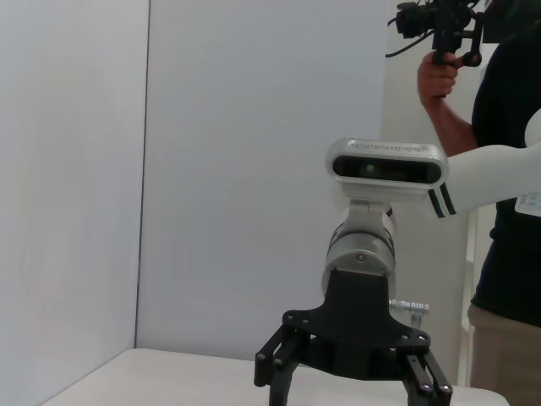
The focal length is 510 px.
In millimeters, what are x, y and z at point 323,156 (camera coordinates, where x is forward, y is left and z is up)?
(810, -92, 77)

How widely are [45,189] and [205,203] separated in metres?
0.29

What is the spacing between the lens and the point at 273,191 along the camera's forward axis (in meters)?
0.82

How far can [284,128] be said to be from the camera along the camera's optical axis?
2.672ft

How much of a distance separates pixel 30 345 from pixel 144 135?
0.38 metres

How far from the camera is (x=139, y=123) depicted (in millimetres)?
820

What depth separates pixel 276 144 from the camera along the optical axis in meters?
0.82

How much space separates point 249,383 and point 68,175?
0.38m

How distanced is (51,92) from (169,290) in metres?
0.38

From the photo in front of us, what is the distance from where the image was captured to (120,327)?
81.0 centimetres

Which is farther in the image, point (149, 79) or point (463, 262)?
point (463, 262)

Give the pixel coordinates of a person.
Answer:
[499,212]

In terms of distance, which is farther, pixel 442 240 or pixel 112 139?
pixel 442 240

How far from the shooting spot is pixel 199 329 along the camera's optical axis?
0.85 meters

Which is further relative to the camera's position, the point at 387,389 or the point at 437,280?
the point at 437,280

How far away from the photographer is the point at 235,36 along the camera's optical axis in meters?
0.82

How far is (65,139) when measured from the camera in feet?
2.06

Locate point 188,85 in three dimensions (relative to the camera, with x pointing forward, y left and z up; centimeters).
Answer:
(83.2, 12.2, 19.4)
